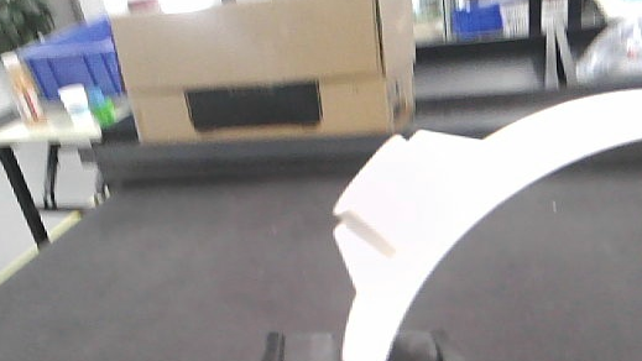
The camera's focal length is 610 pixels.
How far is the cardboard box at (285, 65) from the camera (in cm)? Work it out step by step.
Real size: about 49.1 cm
Opposite edges: (125, 81), (413, 53)
Size in pixels = sqrt((413 - 125)^2 + (81 - 53)^2) = 289 px
Depth = focal length * real size / size in pixels = 610 * 49.1 / 289 = 103.6 cm
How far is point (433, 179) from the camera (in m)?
0.111
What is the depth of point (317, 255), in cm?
81.3
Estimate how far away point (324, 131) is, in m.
1.000
